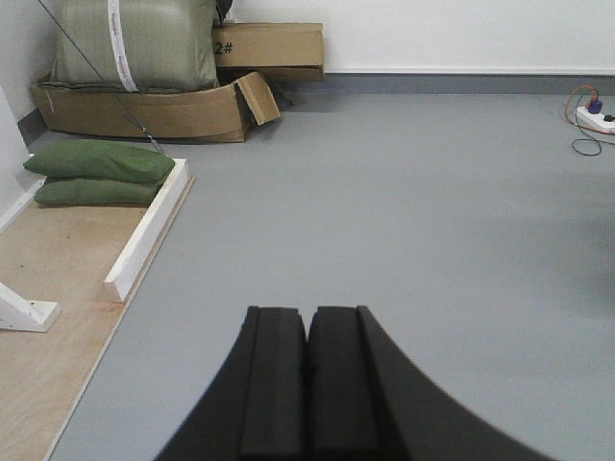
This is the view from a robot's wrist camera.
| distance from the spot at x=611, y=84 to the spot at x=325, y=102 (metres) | 1.42 |
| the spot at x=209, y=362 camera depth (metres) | 1.18 |
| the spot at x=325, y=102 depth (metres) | 2.44 |
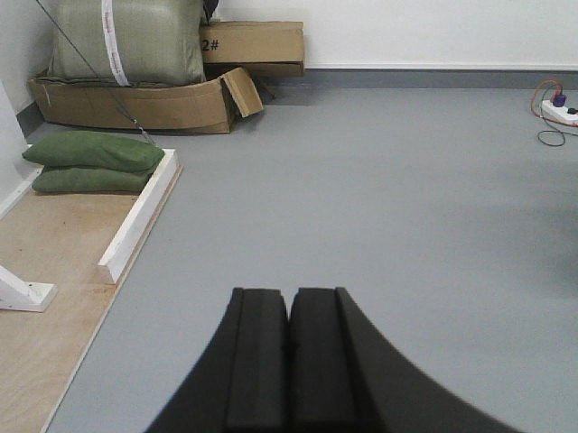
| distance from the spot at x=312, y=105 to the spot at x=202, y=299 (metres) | 1.37 |
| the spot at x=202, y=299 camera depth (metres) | 1.30 |
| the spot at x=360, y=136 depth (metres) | 2.06 |
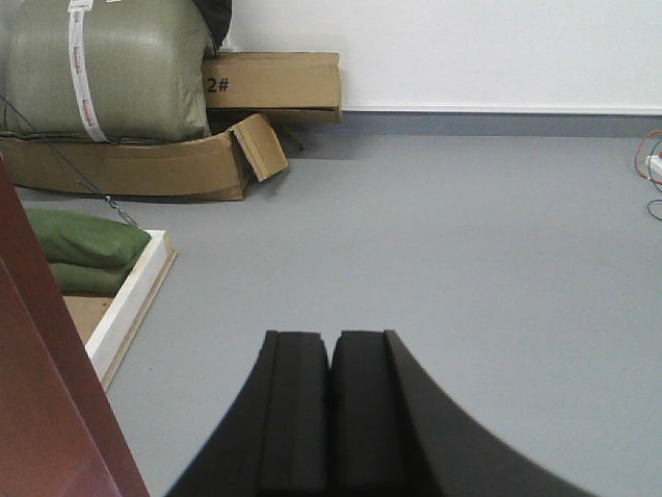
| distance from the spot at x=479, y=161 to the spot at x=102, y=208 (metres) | 1.44 |
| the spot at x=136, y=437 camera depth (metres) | 1.12 |
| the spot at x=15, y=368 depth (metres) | 0.46 |
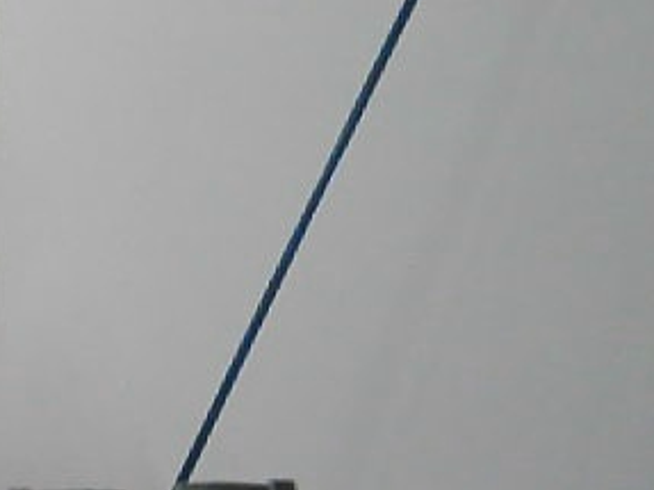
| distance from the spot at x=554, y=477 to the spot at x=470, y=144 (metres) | 0.15 |
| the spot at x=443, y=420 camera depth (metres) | 0.51 |
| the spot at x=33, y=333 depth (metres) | 0.72 |
